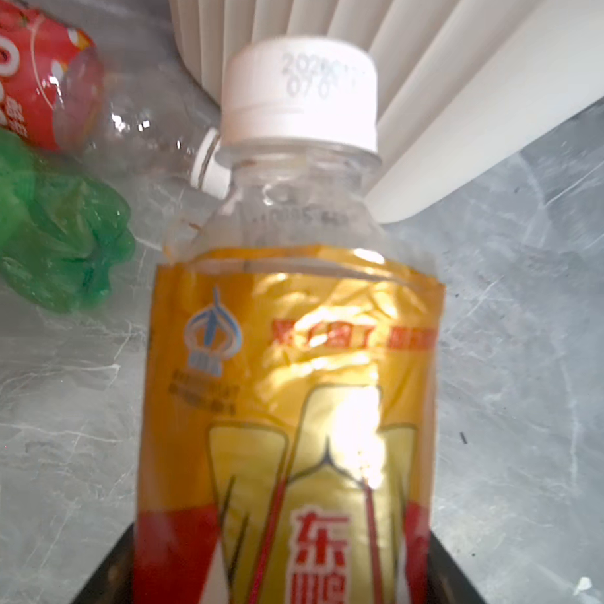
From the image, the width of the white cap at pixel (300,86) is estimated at 0.6 inches.
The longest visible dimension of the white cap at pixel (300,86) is 1.1 inches.
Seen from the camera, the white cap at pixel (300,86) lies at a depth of 2.9 inches.
